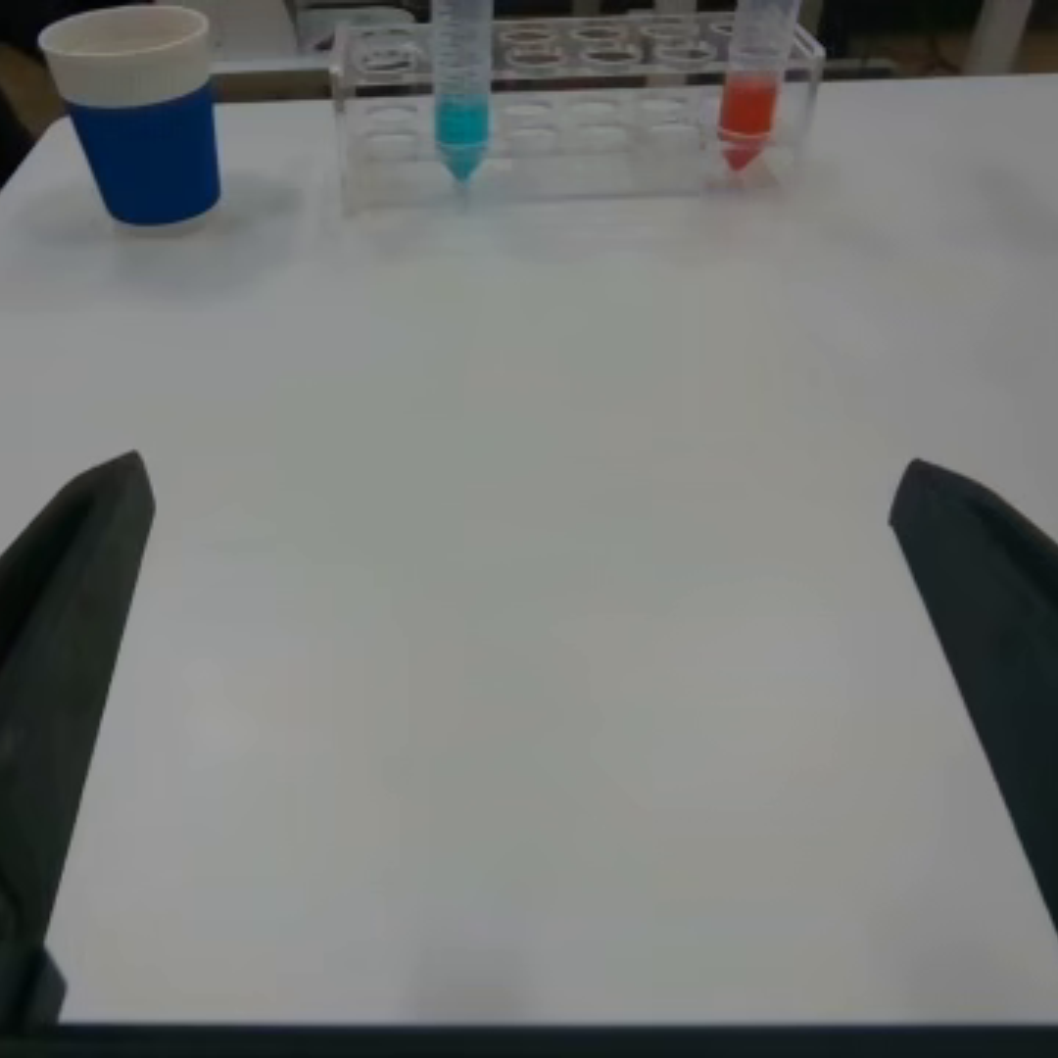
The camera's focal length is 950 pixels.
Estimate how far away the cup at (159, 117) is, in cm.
44.1
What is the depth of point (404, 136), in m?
0.538
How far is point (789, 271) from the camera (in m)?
0.450
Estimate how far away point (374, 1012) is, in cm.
21.8
